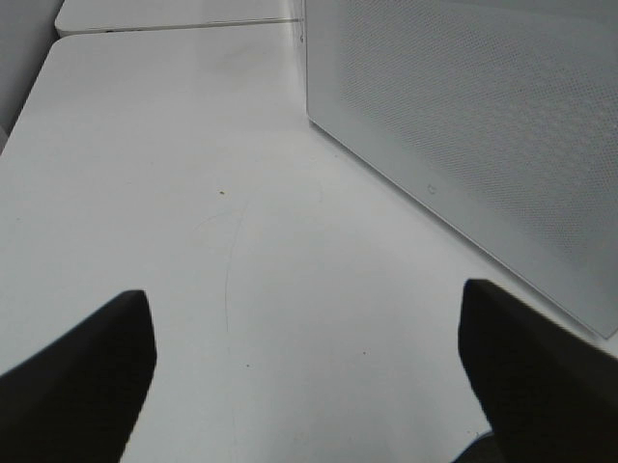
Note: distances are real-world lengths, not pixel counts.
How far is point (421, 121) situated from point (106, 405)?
0.348 meters

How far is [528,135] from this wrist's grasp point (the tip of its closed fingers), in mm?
261

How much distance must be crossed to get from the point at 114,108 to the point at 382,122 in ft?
1.131

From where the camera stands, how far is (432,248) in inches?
17.44

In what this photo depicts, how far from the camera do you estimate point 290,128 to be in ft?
1.826

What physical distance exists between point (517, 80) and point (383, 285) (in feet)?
0.650

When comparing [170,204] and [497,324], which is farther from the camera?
[170,204]

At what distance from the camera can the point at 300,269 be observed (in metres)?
0.431

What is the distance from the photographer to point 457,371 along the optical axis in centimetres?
36.9

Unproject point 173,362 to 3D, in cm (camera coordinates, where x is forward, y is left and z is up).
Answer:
(38.0, 10.6, -12.0)

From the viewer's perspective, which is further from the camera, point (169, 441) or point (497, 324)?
point (169, 441)

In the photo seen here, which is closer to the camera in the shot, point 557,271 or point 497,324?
point 497,324

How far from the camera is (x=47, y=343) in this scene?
1.288 feet

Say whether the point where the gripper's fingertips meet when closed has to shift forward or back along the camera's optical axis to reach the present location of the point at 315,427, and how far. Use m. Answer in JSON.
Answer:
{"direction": "forward", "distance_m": 0.224}

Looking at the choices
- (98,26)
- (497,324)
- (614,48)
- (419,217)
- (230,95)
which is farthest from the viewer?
(98,26)

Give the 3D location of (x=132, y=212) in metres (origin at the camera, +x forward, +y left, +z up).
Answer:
(0.480, 0.175, -0.002)

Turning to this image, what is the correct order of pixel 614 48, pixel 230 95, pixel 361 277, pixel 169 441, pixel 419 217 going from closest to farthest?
1. pixel 614 48
2. pixel 169 441
3. pixel 361 277
4. pixel 419 217
5. pixel 230 95

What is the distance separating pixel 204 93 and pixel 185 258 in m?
0.253

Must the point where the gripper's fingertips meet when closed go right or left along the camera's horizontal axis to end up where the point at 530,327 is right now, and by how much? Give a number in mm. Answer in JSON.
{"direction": "right", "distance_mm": 43}

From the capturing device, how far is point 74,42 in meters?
0.689

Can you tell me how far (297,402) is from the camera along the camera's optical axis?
35.7 centimetres

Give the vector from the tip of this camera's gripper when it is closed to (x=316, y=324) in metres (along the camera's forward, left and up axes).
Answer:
(0.276, -0.007, -0.063)

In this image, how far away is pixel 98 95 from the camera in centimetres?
60.7

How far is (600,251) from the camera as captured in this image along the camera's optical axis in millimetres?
321

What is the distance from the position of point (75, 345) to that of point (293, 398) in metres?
0.294

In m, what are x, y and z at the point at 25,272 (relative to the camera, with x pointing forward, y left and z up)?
(0.438, 0.256, -0.057)

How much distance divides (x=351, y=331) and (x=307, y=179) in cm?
17.6
